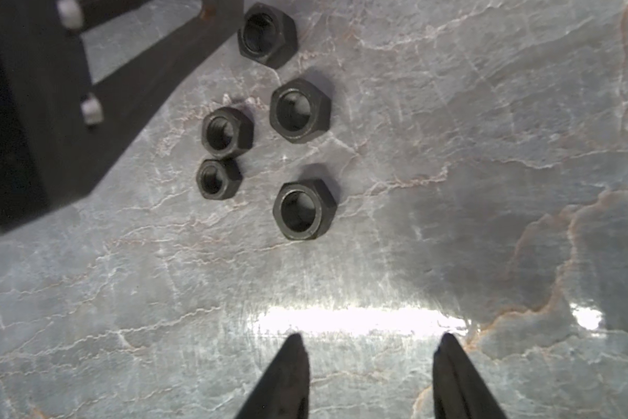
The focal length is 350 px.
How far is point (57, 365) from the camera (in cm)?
20.7
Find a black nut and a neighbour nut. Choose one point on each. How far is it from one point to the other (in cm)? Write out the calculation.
Black nut: at (303, 205), depth ≈ 16.0 cm
Neighbour nut: at (219, 176), depth ≈ 17.3 cm
Offset across the image ≈ 4.5 cm
Depth offset = 17.3 − 16.0 = 1.3 cm
Distance = √(offset across the image² + depth offset²) = √(4.5² + 1.3²) = 4.7 cm
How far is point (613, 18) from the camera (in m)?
0.129
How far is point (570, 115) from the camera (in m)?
0.133
